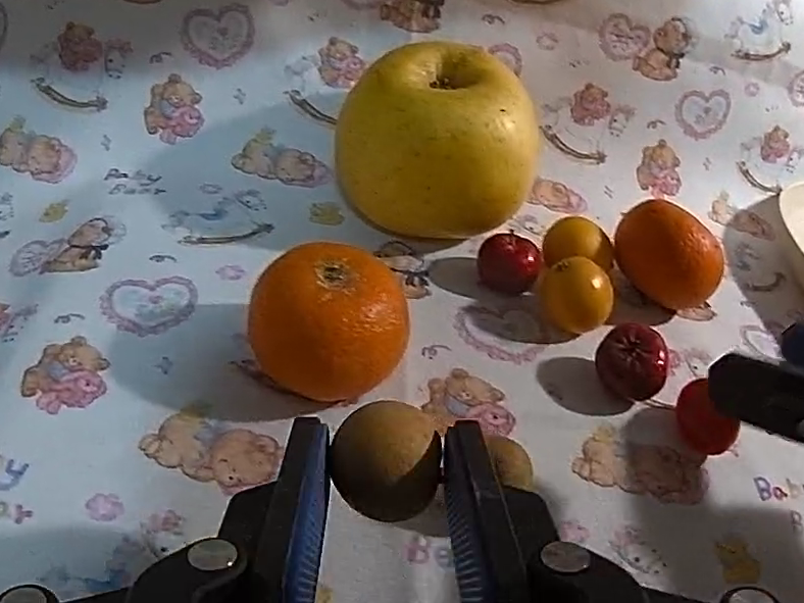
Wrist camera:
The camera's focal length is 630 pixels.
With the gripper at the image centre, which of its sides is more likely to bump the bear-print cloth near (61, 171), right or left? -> Left
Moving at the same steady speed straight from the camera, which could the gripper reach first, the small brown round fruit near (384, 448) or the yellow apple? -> The small brown round fruit
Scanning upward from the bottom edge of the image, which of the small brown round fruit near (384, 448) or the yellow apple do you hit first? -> The small brown round fruit
